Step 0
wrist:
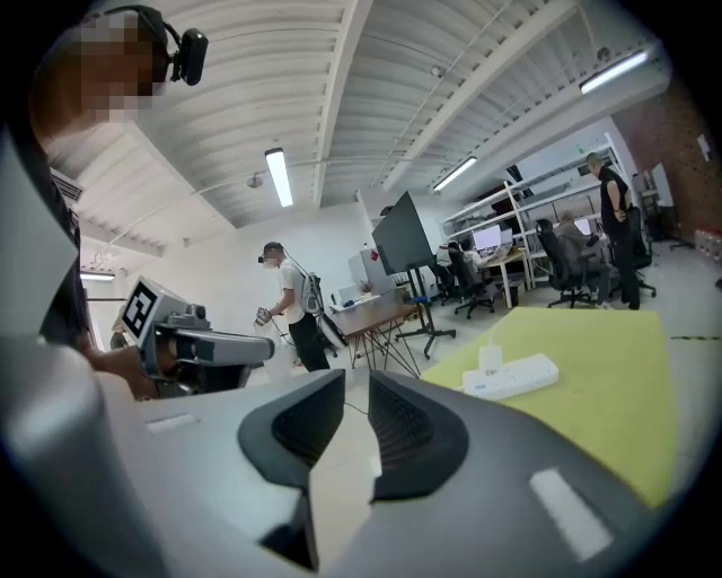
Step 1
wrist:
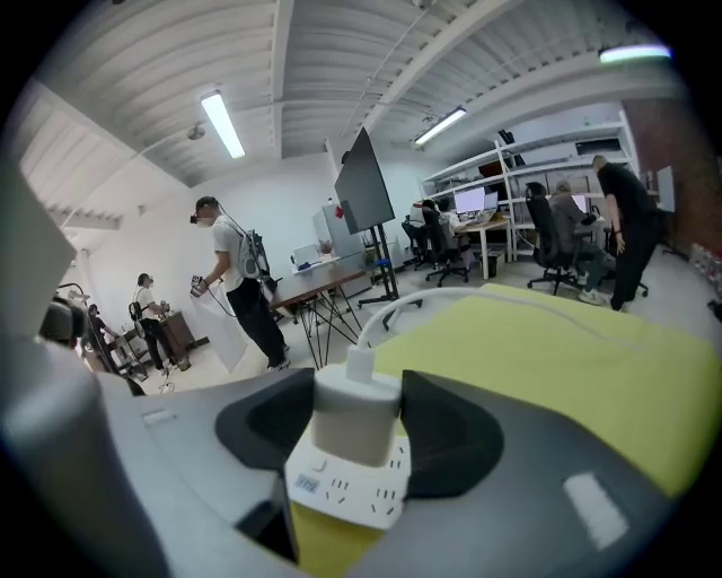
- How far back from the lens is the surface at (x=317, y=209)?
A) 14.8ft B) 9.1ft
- B
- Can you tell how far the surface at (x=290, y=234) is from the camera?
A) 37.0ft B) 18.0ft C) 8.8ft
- C
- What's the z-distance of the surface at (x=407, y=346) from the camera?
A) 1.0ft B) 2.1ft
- A
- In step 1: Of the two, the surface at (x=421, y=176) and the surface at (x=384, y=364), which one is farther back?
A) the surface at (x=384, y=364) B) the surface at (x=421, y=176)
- B
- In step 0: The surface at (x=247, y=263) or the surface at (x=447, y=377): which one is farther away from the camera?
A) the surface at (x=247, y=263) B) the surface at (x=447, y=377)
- A
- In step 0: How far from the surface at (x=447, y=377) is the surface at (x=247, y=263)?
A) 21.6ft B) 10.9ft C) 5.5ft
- B
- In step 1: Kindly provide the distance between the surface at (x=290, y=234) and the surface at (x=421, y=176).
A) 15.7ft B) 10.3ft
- B
